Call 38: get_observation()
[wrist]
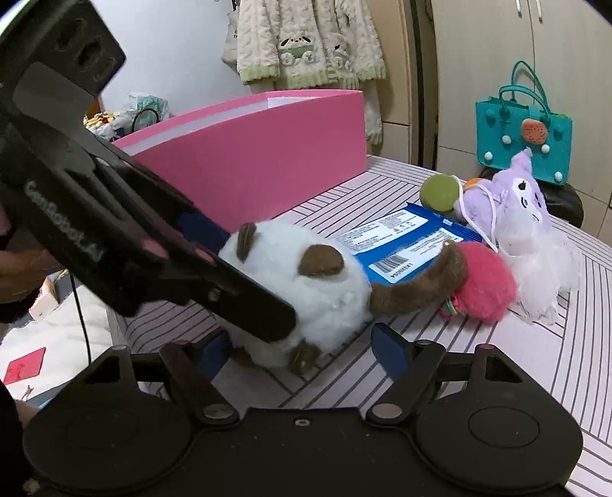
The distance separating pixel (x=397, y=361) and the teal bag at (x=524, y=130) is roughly 75 cm.
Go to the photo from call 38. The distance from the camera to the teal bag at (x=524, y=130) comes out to 49 cm.
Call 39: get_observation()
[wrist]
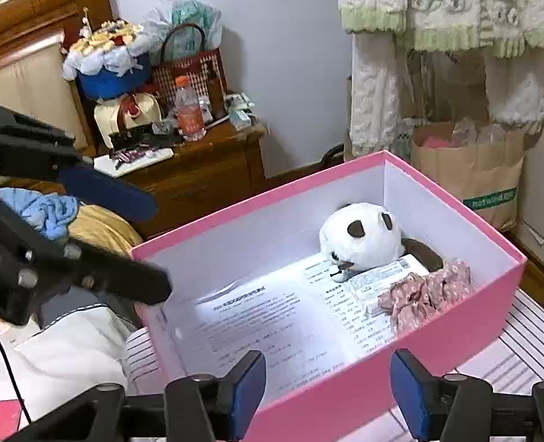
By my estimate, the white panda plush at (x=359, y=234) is 39 cm from the camera.
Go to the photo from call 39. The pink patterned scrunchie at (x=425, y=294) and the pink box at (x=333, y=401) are 15 cm apart.
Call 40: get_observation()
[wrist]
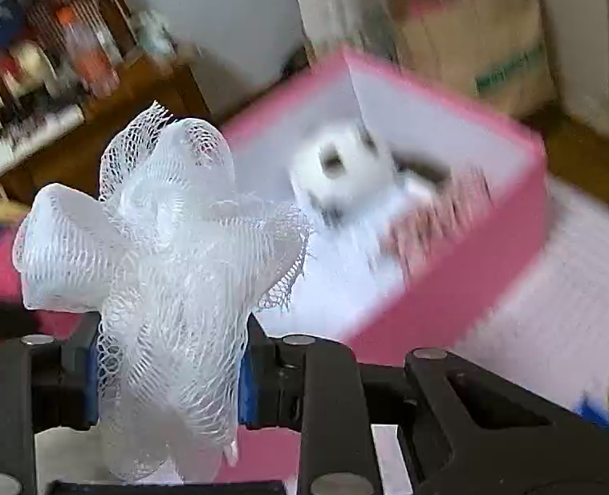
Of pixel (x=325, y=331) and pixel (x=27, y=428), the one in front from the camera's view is pixel (x=27, y=428).
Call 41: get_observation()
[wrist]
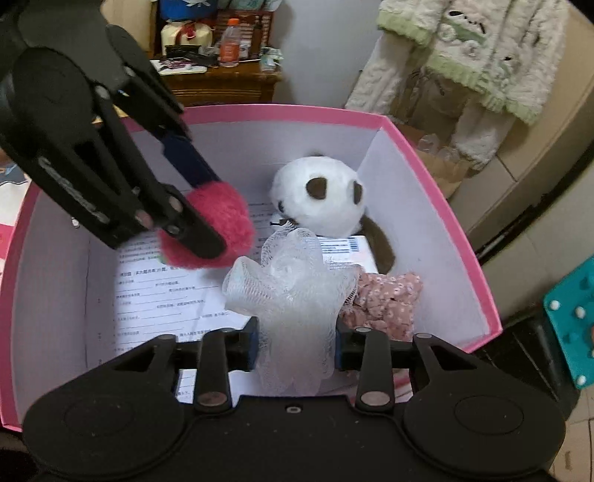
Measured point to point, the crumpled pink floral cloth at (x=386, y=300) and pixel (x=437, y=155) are 77 cm apart.
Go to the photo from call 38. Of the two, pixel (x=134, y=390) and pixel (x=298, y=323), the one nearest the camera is pixel (x=134, y=390).
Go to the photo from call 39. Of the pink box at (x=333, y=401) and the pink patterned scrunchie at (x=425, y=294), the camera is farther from the pink patterned scrunchie.
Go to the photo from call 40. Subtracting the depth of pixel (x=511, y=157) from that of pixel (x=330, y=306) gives 7 cm.
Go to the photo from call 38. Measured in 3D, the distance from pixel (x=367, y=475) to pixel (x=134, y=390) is 6 cm.
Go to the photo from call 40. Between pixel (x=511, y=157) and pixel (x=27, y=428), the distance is 35 cm.
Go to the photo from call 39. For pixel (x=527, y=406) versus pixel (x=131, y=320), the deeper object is pixel (x=131, y=320).
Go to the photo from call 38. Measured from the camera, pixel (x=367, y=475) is 4 cm away.
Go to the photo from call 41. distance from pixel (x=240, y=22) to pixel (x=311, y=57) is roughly 47 cm
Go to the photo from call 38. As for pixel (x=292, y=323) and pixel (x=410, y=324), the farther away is pixel (x=410, y=324).
